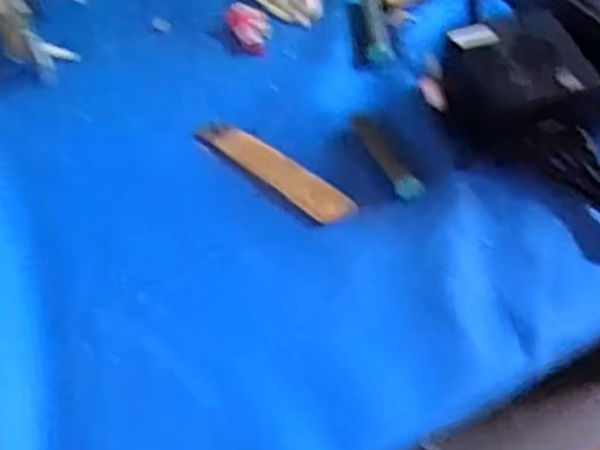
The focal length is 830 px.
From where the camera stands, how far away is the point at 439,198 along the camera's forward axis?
1.543 ft

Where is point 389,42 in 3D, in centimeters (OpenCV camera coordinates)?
(5.9, -12.2, 55.1)

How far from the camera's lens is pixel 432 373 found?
409mm

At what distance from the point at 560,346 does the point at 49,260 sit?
0.268 meters

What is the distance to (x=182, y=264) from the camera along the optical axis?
0.446 meters

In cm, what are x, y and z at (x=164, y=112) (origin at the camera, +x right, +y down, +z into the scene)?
(-8.1, -6.8, 51.4)

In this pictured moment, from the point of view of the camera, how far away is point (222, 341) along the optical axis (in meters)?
0.416

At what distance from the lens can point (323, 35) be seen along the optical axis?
56.2 cm

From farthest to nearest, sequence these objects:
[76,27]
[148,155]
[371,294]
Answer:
1. [76,27]
2. [148,155]
3. [371,294]

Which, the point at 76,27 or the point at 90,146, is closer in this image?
the point at 90,146

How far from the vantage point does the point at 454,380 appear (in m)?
0.407

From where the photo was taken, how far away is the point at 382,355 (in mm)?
415

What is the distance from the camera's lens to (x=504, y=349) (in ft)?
1.368

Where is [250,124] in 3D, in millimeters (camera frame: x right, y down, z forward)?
(-30, -61, 510)

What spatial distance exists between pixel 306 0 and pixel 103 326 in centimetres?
27.8

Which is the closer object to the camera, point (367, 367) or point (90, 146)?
point (367, 367)

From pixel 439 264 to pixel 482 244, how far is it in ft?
0.094

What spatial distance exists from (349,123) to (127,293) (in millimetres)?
170

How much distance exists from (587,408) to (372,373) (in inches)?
29.96

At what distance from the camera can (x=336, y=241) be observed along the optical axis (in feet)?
1.500

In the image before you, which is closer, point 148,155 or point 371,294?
point 371,294

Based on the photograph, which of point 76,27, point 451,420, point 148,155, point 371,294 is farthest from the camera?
point 76,27

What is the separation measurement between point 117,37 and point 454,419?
1.086ft
